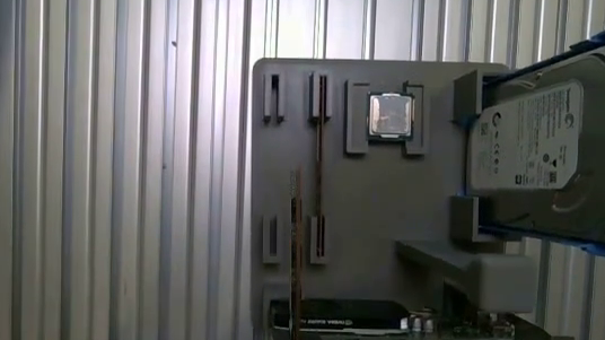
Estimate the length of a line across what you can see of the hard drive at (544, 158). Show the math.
True size: about 10.2 cm
Opposite edges: (544, 66), (544, 235)
Size in pixels = 235 - 66 = 169 px
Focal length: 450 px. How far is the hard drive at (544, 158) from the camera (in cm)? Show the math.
Distance from the camera = focal length * true size / size in pixels = 450 * 10.2 / 169 = 27.2 cm
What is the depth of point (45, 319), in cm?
36.0
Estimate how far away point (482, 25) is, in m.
0.358
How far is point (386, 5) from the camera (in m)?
0.355
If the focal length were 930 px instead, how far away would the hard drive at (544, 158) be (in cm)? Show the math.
Distance from the camera = focal length * true size / size in pixels = 930 * 10.2 / 169 = 56.1 cm
